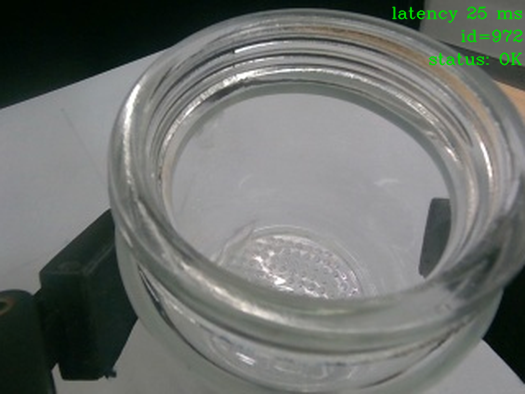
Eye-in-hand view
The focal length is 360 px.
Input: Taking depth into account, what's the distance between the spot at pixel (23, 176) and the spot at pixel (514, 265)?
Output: It comes to 36.0 cm.
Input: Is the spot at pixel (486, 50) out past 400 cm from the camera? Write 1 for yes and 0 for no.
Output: 0
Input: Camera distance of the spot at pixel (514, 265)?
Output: Depth: 7.1 cm.
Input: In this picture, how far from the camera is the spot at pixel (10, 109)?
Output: The camera is 39.8 cm from the spot at pixel (10, 109).
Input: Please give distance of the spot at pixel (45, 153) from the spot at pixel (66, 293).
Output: Estimated: 32.5 cm.
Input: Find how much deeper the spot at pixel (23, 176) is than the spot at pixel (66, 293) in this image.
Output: The spot at pixel (23, 176) is 25.0 cm farther back.
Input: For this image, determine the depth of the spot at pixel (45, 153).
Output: Close to 33.5 cm.
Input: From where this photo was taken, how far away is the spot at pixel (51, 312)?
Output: About 6.5 cm.
